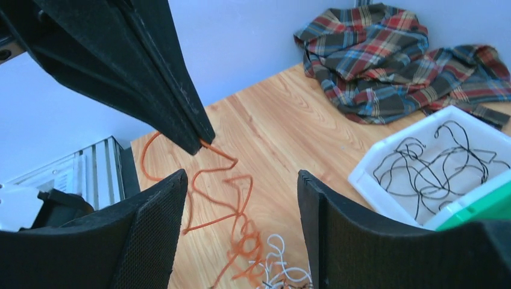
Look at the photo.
Prompt: What forward distance along the tool axis separates the fingertips from the white bin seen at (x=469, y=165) in inches?
Response: 5.1

Prompt: left or right for the white bin
Response: right

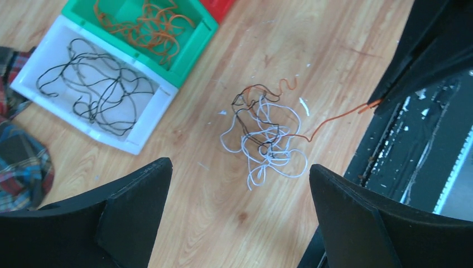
Prompt: What forward distance along the tool axis separates the fingertips from the plaid cloth seen at (x=27, y=170) in inches?
Response: 4.4

Prompt: left or right for the plaid cloth seen at (x=27, y=170)
Response: left

